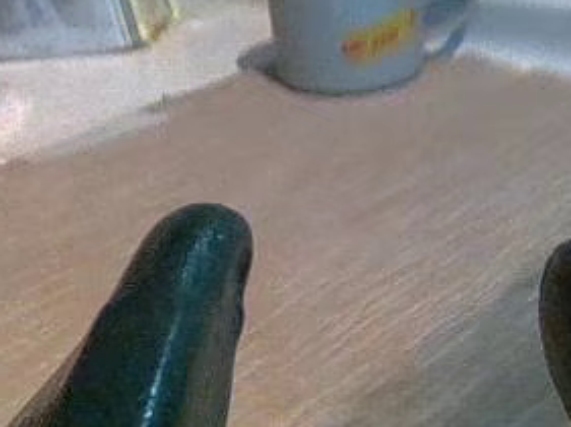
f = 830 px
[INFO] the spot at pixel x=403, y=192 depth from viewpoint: 31.6 cm
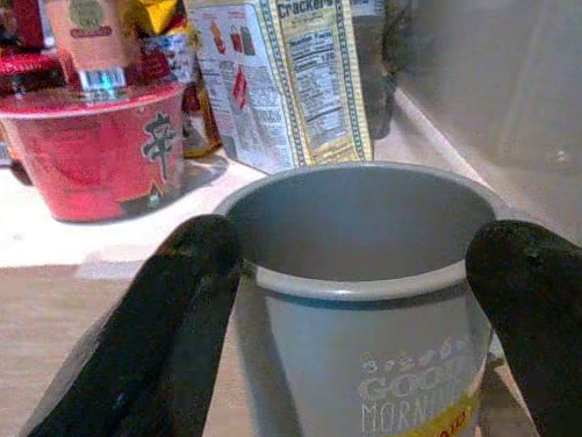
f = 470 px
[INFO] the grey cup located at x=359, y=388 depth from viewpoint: 10.7 cm
